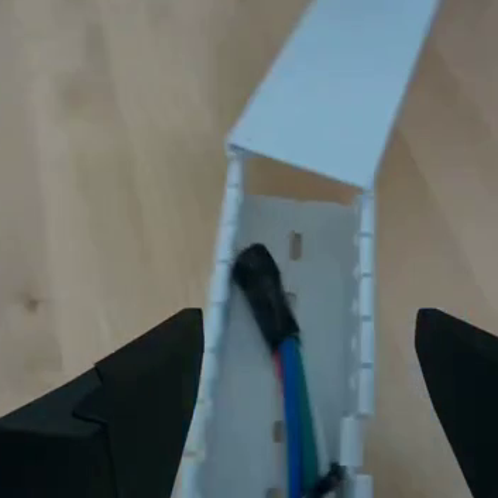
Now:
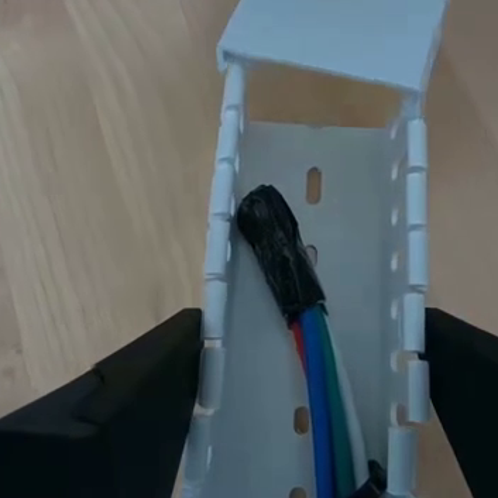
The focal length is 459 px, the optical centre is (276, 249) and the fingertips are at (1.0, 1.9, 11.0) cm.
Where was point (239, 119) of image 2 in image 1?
[239, 194]
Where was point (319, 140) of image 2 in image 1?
[301, 211]
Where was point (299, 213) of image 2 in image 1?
[283, 267]
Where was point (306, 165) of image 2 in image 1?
[290, 230]
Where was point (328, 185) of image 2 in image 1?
[306, 246]
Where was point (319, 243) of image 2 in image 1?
[297, 291]
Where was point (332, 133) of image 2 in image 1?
[311, 206]
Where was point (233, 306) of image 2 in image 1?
[228, 335]
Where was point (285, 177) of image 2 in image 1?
[273, 238]
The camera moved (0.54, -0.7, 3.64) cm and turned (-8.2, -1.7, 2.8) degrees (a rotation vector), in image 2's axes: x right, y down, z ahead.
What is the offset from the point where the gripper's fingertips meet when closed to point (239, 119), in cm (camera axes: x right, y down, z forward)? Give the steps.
In image 1: (239, 194)
Lens distortion: small
Corrected for the turn = (239, 194) rotated by (8.2, 1.7, -2.8) degrees = (248, 128)
Shift in x = 248 - 239 = 9 px, too small to triangulate
Estimated depth ≈ 11.6 cm
Right of the camera = (x - centre x) × depth / focal length = (239 - 276) × 11.6 / 459 = -0.9 cm
Down from the camera = (y - centre y) × depth / focal length = (119 - 249) × 11.6 / 459 = -3.3 cm
From the fingertips = (right, down, depth) - fingertips = (-0.9, -3.3, 11.6) - (1.0, 1.9, 11.0) = (-1.9, -5.2, 0.6) cm
Between the fingers? no
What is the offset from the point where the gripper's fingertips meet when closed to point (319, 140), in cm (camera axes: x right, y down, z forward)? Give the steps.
In image 1: (301, 211)
Lens distortion: small
Corrected for the turn = (301, 211) rotated by (8.2, 1.7, -2.8) degrees = (312, 142)
Shift in x = 312 - 319 = -7 px, too small to triangulate
Estimated depth ≈ 14.2 cm
Right of the camera = (x - centre x) × depth / focal length = (319 - 276) × 14.2 / 459 = 1.3 cm
Down from the camera = (y - centre y) × depth / focal length = (140 - 249) × 14.2 / 459 = -3.4 cm
From the fingertips = (right, down, depth) - fingertips = (1.3, -3.4, 14.2) - (1.0, 1.9, 11.0) = (0.3, -5.3, 3.2) cm
Between the fingers? no
